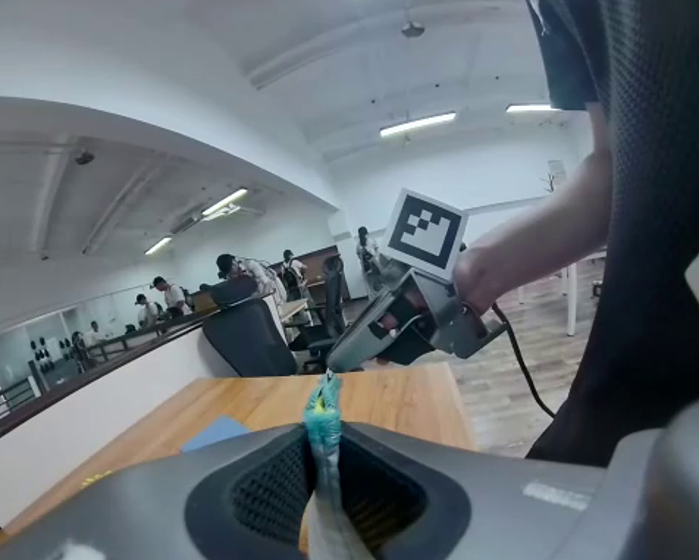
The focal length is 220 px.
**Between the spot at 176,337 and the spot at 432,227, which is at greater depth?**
The spot at 176,337 is farther.

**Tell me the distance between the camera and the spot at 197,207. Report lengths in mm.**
Approximately 4188 mm.

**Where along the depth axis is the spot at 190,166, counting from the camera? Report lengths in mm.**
Its depth is about 3044 mm.

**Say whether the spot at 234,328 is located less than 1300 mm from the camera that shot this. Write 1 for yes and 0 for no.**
1

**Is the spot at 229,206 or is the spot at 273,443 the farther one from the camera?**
I think the spot at 229,206.

